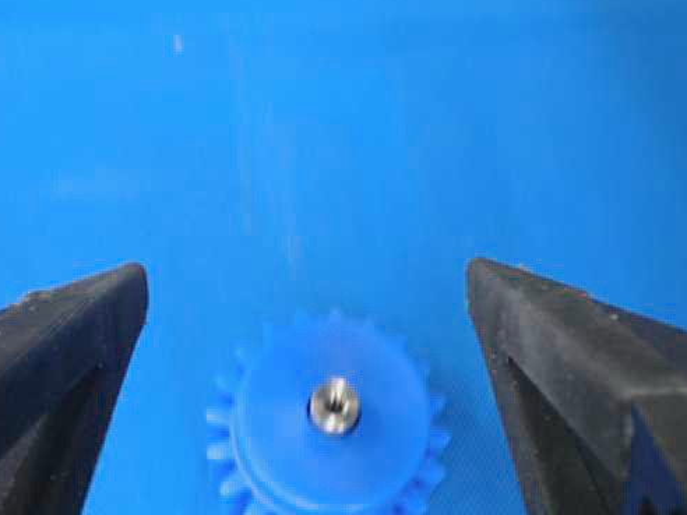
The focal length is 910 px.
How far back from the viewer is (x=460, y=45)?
33.2 centimetres

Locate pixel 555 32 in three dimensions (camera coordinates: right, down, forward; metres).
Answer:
(0.079, -0.084, 0.340)

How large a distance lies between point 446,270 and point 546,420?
16.2 cm

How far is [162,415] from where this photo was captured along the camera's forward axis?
26.2 cm

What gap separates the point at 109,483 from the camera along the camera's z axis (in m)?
0.253

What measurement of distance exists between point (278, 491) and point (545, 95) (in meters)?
0.181

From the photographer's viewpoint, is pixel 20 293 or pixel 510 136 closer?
pixel 20 293

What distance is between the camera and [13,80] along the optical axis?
0.996 ft

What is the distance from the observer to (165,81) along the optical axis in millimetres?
310

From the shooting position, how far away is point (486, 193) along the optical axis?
12.07 inches

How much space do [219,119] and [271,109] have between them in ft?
0.060

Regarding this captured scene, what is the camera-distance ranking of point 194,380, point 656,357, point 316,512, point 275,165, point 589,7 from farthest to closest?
point 589,7
point 275,165
point 194,380
point 316,512
point 656,357

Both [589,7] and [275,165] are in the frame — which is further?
[589,7]

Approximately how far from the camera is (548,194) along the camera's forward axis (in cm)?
30.9

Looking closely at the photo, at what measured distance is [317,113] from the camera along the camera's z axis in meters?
0.312

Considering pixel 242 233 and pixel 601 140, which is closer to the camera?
pixel 242 233

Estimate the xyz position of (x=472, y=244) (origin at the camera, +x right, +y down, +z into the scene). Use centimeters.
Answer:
(4.2, -0.4, 29.8)

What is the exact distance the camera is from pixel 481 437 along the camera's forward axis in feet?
0.889

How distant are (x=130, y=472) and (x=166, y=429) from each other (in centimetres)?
1.6

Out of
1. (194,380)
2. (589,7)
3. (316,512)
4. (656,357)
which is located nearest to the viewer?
(656,357)

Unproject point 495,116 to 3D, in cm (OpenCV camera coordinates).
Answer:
(5.3, -5.0, 32.0)

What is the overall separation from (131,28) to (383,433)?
17.7 centimetres

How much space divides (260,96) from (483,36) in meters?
0.087
